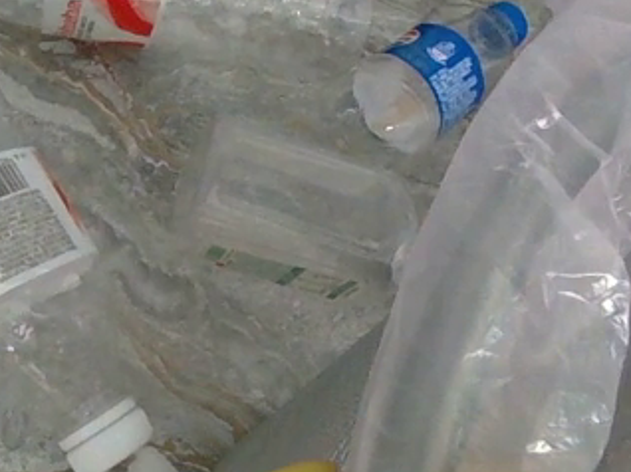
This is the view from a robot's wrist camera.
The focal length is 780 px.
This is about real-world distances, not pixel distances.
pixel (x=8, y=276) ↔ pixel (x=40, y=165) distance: 0.049 m
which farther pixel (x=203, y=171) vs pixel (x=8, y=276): pixel (x=203, y=171)
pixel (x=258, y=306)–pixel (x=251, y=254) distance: 0.045 m
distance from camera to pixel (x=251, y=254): 0.340 m
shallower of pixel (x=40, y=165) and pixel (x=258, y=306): pixel (x=40, y=165)
